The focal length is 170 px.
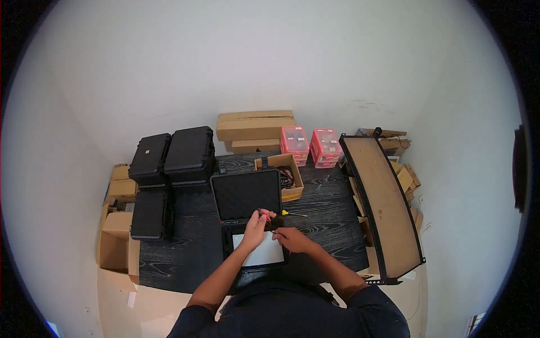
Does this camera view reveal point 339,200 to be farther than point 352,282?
Yes

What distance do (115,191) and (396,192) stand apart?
250.2 centimetres

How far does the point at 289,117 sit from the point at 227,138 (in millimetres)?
486

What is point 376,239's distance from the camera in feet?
2.21

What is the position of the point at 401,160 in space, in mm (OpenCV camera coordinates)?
(1675, -104, 1589)

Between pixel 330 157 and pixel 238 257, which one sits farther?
pixel 330 157

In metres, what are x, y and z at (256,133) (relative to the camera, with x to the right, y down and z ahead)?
(-0.045, -0.247, 1.198)

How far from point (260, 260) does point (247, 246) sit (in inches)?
9.22

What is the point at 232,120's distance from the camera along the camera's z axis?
49.32 inches

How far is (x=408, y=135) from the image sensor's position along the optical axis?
1417 millimetres

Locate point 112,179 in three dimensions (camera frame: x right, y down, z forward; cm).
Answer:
(-177.2, 12.2, 144.4)

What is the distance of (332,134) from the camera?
93.9 cm

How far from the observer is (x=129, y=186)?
144.4 centimetres

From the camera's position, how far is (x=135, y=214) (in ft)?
2.23

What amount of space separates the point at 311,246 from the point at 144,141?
963 mm

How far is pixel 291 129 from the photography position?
1023mm

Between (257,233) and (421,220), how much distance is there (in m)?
2.04

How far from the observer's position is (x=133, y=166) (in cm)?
73.8

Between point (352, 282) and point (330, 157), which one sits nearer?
point (352, 282)

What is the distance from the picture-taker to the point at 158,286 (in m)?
0.60

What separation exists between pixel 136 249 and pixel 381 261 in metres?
1.28
